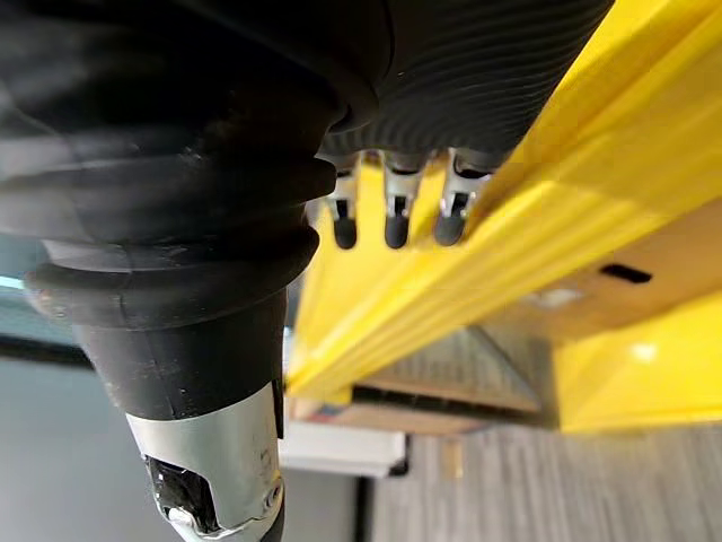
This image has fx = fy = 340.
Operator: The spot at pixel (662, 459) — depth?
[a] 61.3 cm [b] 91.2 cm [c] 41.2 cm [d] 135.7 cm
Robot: [a] 61.3 cm
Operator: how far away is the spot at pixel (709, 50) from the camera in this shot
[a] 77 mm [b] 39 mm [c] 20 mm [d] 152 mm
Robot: [a] 77 mm
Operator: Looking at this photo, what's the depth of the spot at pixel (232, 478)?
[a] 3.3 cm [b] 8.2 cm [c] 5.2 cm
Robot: [b] 8.2 cm
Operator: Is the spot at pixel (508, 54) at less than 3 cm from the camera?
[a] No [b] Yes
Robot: [a] No
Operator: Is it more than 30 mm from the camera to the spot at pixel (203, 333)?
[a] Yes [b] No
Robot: [a] Yes
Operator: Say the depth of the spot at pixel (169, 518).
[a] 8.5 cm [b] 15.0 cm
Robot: [a] 8.5 cm
